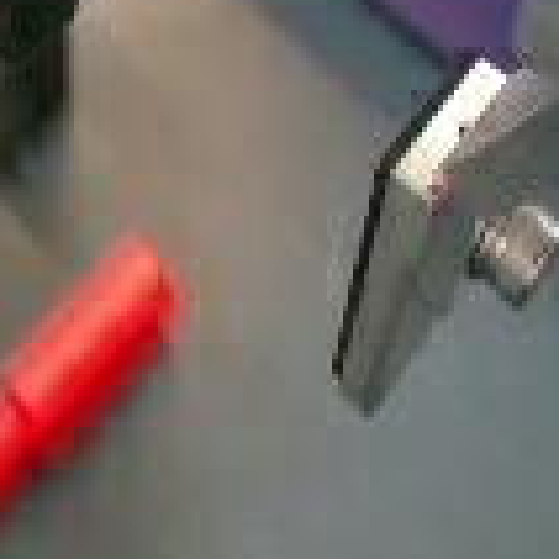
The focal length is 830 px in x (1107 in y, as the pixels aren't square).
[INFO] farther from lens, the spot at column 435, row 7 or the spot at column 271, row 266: the spot at column 435, row 7
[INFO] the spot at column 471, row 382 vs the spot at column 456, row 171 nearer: the spot at column 456, row 171
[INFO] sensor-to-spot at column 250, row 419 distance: 26.1cm
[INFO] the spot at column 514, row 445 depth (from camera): 27.4cm
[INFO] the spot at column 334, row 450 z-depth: 26.1cm
